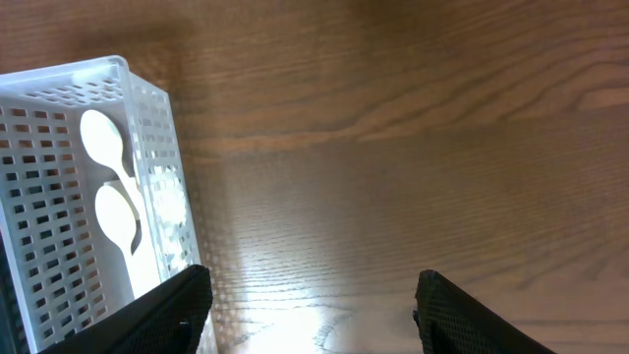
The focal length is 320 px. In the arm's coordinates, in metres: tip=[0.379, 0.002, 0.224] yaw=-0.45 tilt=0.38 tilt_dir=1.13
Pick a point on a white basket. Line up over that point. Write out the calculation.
White basket: at (66, 264)
Where the gripper would land: (313, 198)
Offset right in the picture ~ -0.231 m
Offset up in the picture ~ -0.058 m
Picture right, in the arm's axes = (cos(yaw), sin(yaw)) = (cos(-0.45), sin(-0.45)) = (0.900, -0.435)
Picture up, in the arm's axes = (-sin(yaw), cos(yaw)) = (0.435, 0.900)
Move = offset right * picture right + offset up * picture up = -0.231 * (0.900, -0.435) + (-0.058) * (0.435, 0.900) = (-0.233, 0.048) m
Goal = tip + move = (0.379, 0.002) + (-0.233, 0.048) = (0.146, 0.050) m
Distance to move = sqrt((-0.233)**2 + 0.048**2) = 0.238 m
Lined up before moving (within 0.02 m)? 0.238 >= 0.02, so no
